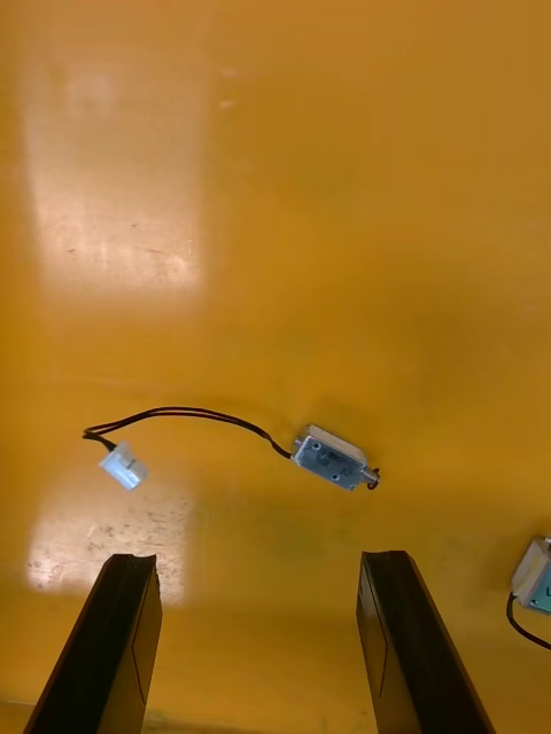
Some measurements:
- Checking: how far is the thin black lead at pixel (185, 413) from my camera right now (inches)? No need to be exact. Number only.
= 6
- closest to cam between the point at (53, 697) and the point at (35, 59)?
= point at (53, 697)
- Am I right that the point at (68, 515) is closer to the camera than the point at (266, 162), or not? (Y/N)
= N
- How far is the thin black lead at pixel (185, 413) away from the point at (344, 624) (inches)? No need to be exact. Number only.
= 4
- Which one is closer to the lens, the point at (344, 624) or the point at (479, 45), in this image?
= point at (479, 45)
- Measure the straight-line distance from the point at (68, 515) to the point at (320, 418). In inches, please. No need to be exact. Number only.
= 4
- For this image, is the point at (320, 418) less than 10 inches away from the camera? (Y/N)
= Y
